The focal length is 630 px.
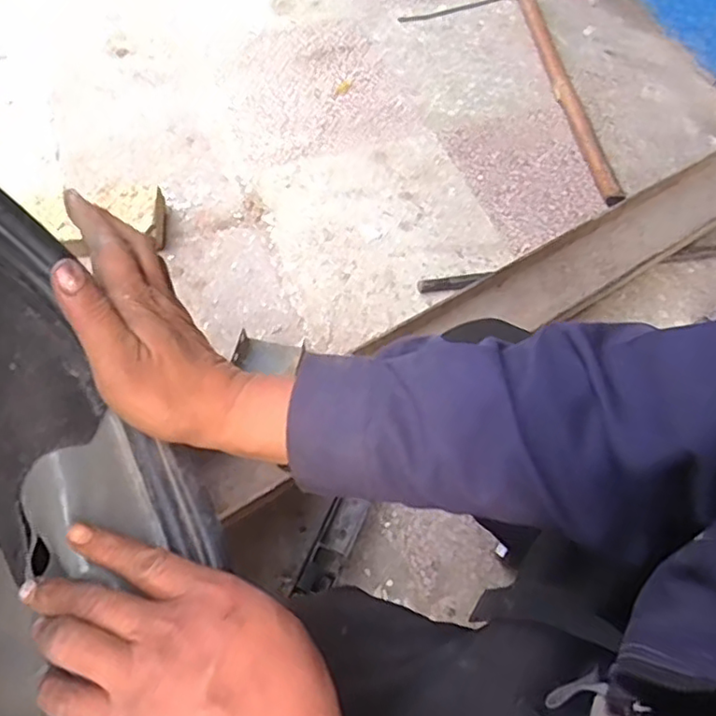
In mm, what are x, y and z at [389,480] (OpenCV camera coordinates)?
(20, 75, 393)

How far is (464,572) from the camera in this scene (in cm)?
85.7

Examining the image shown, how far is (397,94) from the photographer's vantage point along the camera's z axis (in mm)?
1268

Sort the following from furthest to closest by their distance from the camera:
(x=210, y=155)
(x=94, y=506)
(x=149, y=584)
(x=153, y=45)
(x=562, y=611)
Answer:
(x=153, y=45) → (x=210, y=155) → (x=562, y=611) → (x=94, y=506) → (x=149, y=584)

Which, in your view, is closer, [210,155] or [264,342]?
[264,342]

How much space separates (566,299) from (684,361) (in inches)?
29.16

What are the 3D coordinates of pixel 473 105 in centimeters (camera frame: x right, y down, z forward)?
(24.2, -53.0, 127.1)

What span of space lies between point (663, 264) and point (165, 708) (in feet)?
3.516

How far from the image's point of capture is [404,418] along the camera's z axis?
0.375m

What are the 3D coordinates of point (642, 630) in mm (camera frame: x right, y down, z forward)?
(133, 126, 297)

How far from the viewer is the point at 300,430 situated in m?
0.391

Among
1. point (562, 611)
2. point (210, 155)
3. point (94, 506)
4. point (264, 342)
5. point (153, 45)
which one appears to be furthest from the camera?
point (153, 45)

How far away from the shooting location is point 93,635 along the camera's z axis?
33.5 centimetres

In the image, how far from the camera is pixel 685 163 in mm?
1227

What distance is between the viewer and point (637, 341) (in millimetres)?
361

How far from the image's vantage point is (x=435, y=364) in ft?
1.220

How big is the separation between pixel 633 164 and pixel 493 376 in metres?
1.055

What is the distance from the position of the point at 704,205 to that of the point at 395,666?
100.3cm

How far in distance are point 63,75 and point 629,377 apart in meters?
1.342

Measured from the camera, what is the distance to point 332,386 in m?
0.393

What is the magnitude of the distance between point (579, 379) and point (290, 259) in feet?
2.540

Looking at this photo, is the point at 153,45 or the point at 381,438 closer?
the point at 381,438

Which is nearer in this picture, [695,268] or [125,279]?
[125,279]
